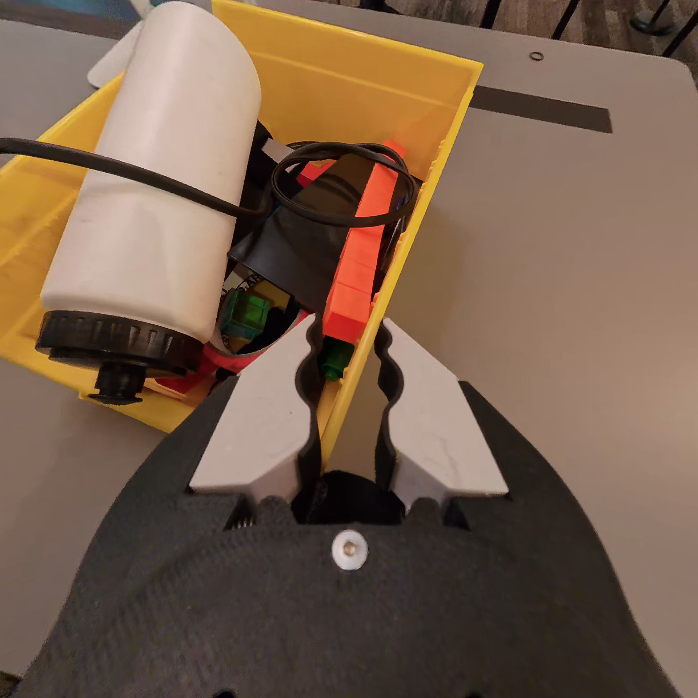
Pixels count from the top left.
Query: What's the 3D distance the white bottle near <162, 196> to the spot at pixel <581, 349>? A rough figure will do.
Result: About 30 cm.
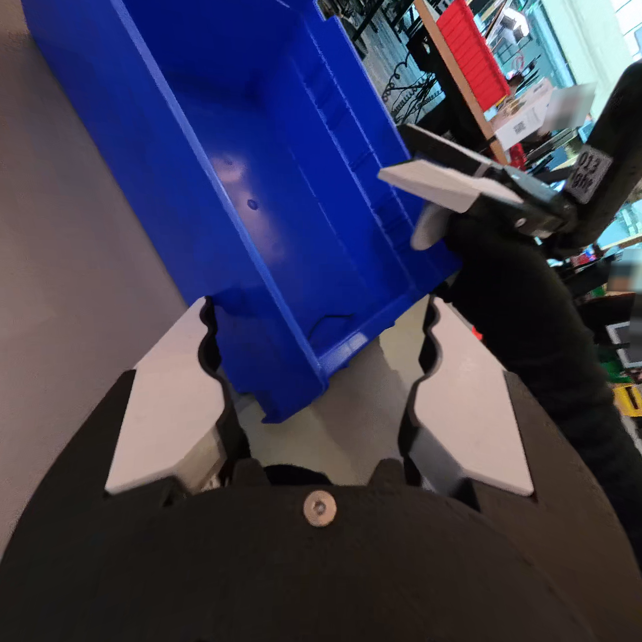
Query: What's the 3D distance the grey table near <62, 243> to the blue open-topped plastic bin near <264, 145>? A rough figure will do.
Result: About 20 cm.
